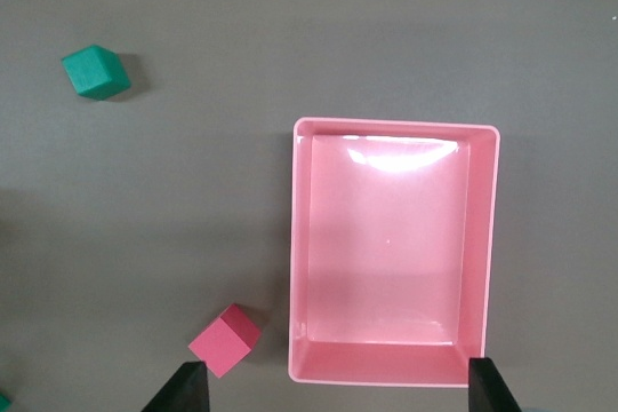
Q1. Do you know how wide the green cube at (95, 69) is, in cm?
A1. about 6.6 cm

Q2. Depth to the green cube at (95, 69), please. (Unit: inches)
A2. about 21.5 in

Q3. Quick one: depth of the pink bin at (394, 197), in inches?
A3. about 24.3 in

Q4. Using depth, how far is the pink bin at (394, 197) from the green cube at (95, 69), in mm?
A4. about 415 mm

